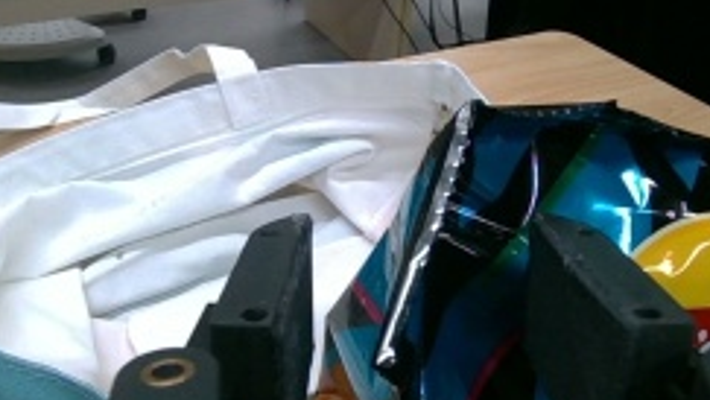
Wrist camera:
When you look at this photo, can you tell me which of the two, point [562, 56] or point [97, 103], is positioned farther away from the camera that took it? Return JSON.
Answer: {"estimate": "point [562, 56]"}
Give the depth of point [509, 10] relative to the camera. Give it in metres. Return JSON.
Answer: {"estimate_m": 1.585}
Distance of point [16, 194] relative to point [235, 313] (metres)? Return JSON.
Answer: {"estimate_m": 0.290}
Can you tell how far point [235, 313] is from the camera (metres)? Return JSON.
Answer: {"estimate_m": 0.079}
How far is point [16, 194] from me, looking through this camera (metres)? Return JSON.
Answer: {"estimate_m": 0.322}
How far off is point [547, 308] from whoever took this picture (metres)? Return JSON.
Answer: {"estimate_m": 0.093}
